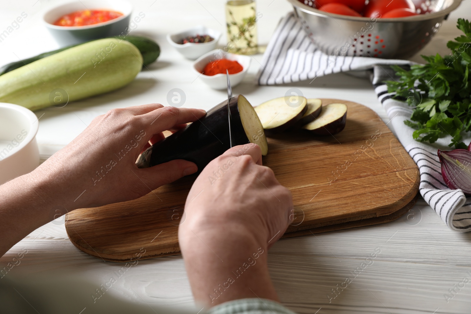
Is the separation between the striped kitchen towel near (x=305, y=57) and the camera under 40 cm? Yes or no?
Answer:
No.
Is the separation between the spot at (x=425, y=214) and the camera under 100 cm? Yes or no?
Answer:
Yes.
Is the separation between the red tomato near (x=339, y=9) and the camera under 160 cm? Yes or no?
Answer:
Yes.
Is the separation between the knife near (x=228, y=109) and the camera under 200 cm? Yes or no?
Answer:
Yes.
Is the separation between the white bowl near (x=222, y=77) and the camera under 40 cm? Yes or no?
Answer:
No.
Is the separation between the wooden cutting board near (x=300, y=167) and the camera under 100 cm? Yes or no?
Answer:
Yes.
